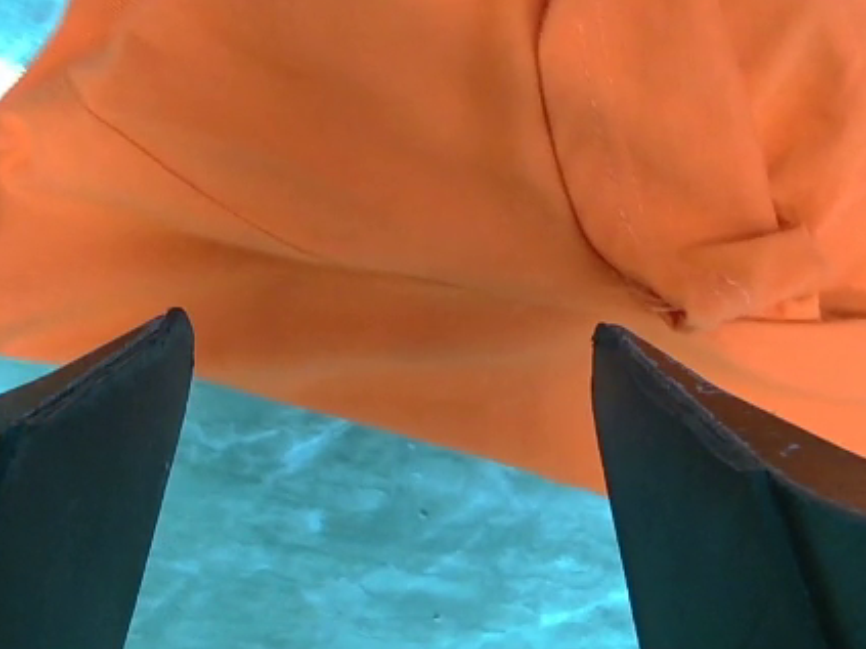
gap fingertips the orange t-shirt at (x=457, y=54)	2.9 in
